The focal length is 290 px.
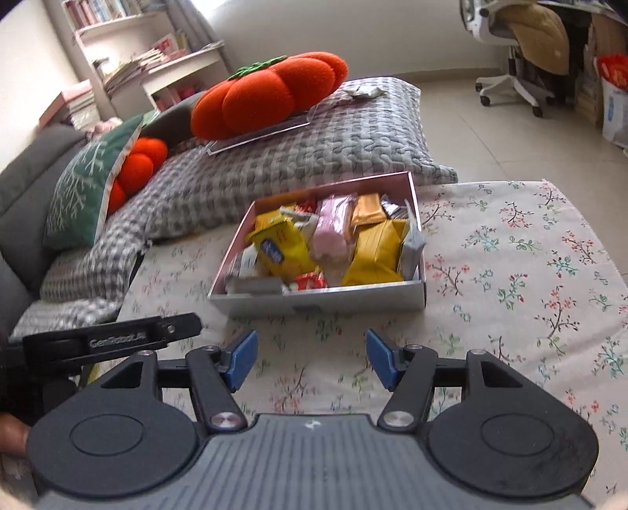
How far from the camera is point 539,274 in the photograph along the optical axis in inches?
10.09

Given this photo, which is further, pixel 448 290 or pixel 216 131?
pixel 216 131

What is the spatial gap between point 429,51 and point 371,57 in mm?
445

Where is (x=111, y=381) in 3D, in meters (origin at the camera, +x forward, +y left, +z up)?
(0.068, 0.060, -0.035)

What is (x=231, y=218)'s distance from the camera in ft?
1.690

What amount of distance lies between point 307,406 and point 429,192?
1.090 ft

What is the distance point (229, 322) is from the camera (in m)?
0.365

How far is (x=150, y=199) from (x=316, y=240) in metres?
0.500

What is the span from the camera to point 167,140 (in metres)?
0.787

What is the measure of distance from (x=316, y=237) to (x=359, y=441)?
288mm

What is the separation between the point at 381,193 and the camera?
0.402 m

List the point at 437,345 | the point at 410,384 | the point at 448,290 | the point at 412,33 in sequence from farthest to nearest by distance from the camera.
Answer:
1. the point at 412,33
2. the point at 448,290
3. the point at 437,345
4. the point at 410,384

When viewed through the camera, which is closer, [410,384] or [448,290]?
[410,384]

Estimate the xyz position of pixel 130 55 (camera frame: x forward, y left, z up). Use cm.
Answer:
(130.9, 124.2, 145.6)

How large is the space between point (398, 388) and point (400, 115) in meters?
0.577

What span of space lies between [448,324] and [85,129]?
1.374 m

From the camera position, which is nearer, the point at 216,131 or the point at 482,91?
the point at 216,131

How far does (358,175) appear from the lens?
420 millimetres

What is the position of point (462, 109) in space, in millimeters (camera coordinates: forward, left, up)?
(1290, -837, 872)

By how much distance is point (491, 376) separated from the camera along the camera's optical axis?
0.073 m

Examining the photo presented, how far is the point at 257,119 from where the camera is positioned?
1.611ft

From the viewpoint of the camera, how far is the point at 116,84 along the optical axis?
3.342 ft

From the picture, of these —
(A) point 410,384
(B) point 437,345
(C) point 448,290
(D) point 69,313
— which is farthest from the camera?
(D) point 69,313
